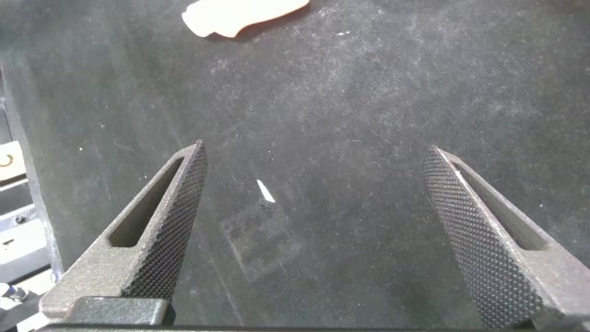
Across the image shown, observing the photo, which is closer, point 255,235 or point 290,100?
point 255,235

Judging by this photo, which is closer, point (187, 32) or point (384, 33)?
point (384, 33)

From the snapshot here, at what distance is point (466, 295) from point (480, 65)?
15.9 centimetres

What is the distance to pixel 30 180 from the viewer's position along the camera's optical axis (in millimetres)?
304

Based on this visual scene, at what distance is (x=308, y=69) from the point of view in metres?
0.253

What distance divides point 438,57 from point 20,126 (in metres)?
0.423

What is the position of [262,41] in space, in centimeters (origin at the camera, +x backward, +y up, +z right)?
(-27.3, 11.7, -2.8)

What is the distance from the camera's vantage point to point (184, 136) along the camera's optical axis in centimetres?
26.5

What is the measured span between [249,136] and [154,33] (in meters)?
0.169

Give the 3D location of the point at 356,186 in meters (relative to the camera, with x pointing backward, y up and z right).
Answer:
(-0.215, -0.012, 0.045)

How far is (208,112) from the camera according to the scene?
266 mm

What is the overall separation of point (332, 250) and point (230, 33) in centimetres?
21.8

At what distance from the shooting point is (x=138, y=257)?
0.077m

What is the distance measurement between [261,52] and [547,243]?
0.817ft

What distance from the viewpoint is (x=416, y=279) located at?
0.188 meters

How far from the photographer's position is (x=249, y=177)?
239 millimetres

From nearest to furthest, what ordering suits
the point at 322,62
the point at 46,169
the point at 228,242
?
the point at 228,242
the point at 322,62
the point at 46,169

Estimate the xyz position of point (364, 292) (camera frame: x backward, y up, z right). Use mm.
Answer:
(-194, -80, 47)

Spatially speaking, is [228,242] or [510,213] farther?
[228,242]

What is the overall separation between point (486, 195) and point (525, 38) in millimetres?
191

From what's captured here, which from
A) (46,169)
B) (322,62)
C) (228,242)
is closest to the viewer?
(228,242)

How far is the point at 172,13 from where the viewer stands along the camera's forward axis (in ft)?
1.026

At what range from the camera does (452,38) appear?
22.7 centimetres
